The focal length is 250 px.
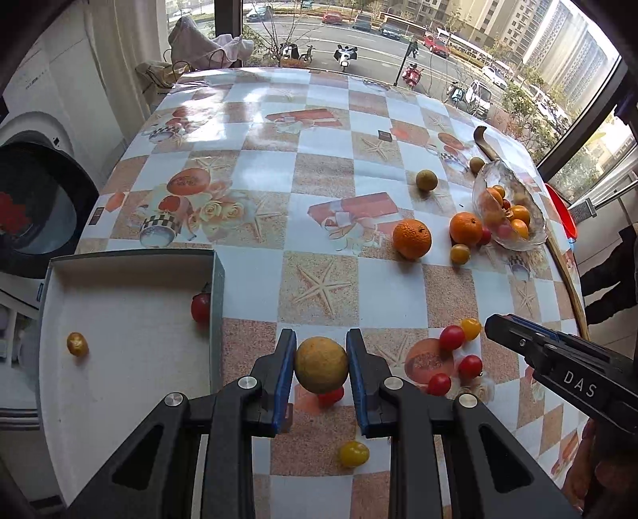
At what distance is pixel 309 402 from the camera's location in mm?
169

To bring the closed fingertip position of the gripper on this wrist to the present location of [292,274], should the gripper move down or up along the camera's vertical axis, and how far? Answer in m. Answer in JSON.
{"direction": "up", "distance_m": 0.033}

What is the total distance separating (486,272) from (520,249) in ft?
0.206

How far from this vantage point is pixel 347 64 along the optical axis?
7.494ft

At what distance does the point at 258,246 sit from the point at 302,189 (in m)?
0.077

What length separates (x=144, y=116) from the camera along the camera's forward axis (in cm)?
65.4

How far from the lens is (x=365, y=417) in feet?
0.223

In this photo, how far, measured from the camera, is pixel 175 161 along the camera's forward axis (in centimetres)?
23.7

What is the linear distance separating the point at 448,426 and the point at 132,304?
0.777 feet

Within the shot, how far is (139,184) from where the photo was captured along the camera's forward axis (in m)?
0.220

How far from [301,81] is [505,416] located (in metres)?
0.555

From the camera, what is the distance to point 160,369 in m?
0.155

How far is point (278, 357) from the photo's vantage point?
0.304 feet

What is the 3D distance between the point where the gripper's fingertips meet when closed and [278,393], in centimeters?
5.8

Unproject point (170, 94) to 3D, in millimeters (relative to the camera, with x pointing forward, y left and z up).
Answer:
(295, 276, 326)

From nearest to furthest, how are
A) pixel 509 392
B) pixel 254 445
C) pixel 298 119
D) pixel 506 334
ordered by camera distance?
pixel 506 334 < pixel 254 445 < pixel 509 392 < pixel 298 119

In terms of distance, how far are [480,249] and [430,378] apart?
163 millimetres

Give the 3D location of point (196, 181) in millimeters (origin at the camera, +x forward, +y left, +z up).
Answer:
(229, 136, 99)

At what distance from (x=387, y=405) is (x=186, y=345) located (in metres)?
0.161

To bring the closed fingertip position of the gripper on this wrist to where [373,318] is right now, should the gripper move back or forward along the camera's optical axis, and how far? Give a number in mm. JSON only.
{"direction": "forward", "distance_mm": 70}

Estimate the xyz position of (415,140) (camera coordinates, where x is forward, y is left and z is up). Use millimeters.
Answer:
(307, -139, 195)

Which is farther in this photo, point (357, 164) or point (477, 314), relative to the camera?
point (357, 164)

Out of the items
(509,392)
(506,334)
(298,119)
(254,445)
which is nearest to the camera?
(506,334)

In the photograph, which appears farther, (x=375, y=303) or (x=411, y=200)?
(x=411, y=200)

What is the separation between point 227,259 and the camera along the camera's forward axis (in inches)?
7.98

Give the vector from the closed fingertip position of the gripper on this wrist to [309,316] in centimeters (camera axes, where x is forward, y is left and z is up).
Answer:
(6.4, 1.0, 0.0)

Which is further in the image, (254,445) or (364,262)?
(364,262)
